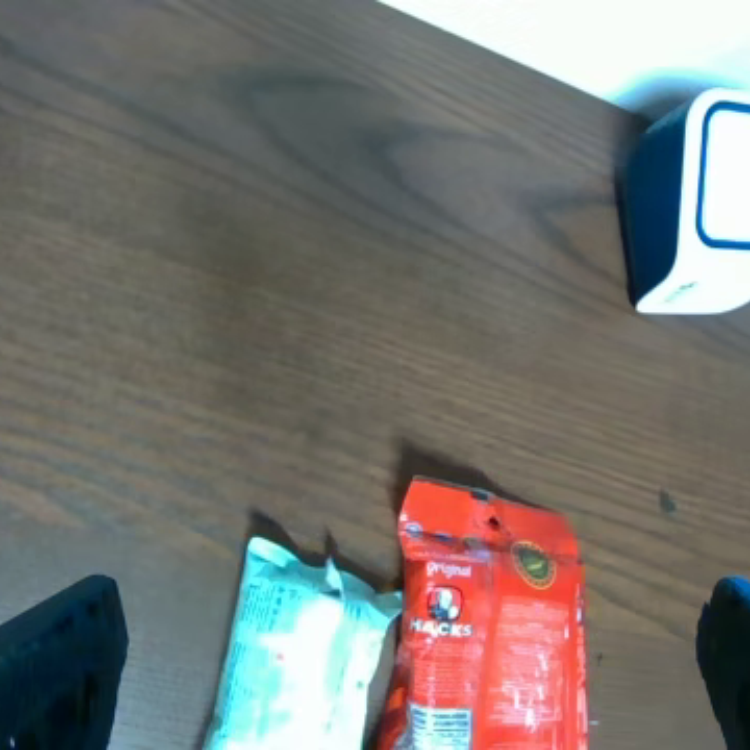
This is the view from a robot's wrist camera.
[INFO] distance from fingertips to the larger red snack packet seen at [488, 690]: 270mm.
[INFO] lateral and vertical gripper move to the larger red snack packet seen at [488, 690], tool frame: Right: 41mm; down: 214mm.
